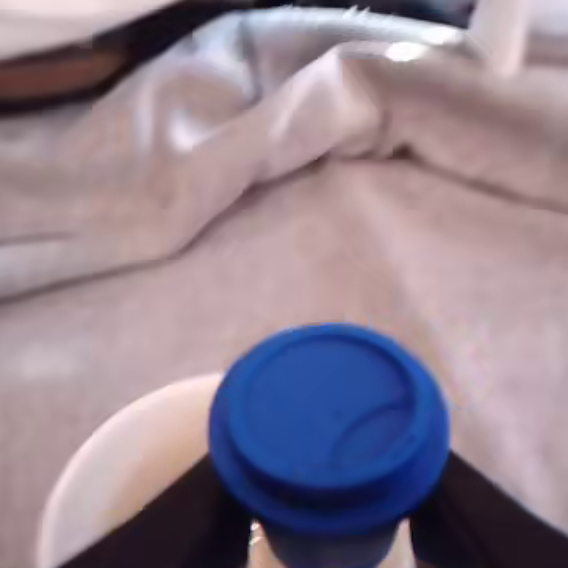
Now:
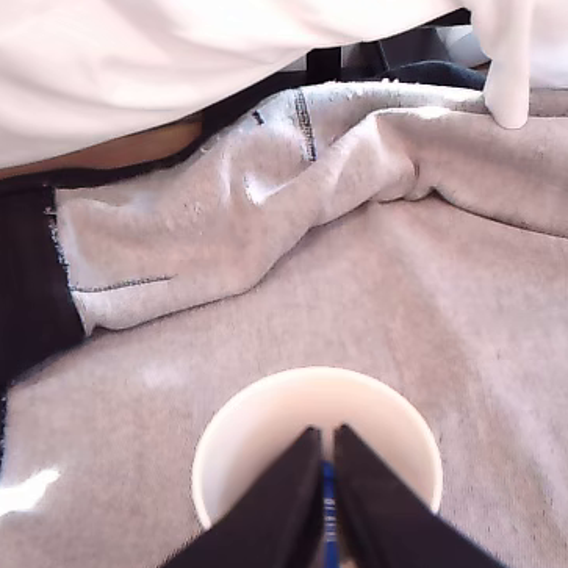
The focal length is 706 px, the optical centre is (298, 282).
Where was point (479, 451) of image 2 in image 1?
hidden
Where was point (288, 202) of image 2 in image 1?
[224, 151]
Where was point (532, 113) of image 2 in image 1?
[526, 61]
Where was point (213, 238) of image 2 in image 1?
[128, 191]
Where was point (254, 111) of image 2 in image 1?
[187, 38]
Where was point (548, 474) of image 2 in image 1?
[535, 510]
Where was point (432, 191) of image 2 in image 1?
[403, 149]
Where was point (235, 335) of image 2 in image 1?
[148, 314]
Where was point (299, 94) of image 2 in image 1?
[244, 19]
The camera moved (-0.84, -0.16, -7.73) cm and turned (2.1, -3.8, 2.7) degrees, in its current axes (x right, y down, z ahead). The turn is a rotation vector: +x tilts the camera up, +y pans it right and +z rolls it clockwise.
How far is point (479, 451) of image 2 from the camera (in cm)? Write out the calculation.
Same point in image 1: hidden, so can't triangulate
Depth ≈ 32.6 cm
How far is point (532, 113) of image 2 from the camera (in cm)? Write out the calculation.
Same point in image 1: (526, 61)
Lens distortion: small
Corrected for the turn = (526, 61) rotated by (-2.1, 3.8, -2.7) degrees = (566, 73)
Disparity in y = 73 − 113 = -40 px
Pixels from centre = 73 − 282 = -209 px
Depth = (focal length × move down − pixels from centre × move ahead) ÷ disparity = (706 × (-0.16) − (-209) × (-7.73)) ÷ (-40) = (-112.96 − 1615.57) ÷ (-40) = -1728.53 ÷ (-40) = 43.2 cm
